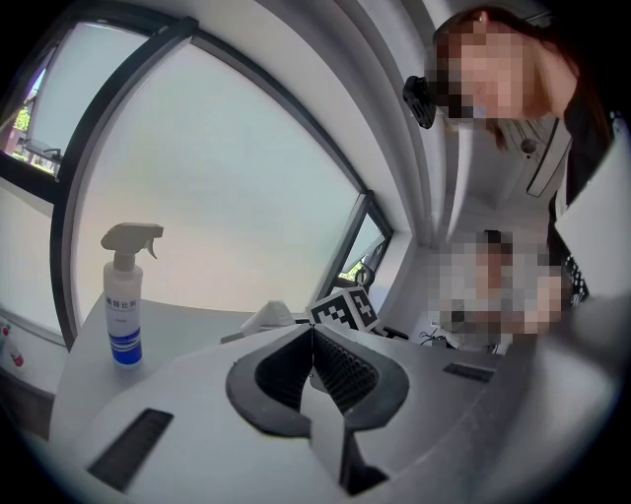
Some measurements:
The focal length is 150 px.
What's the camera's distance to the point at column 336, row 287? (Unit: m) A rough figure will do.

That's 1.4 m.

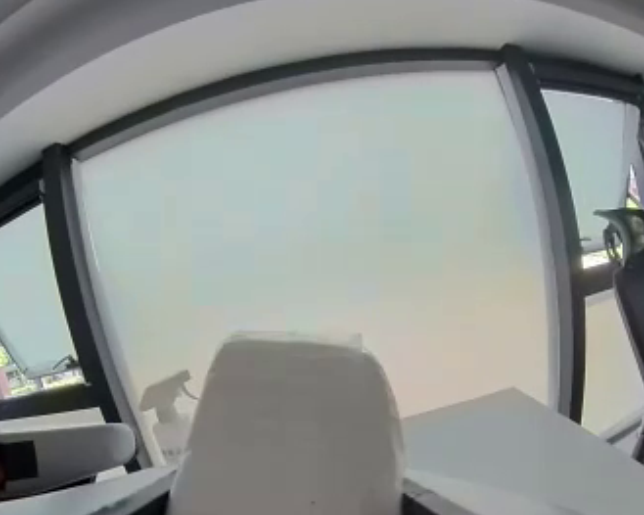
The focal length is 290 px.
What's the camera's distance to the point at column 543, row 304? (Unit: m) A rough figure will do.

That's 1.0 m.

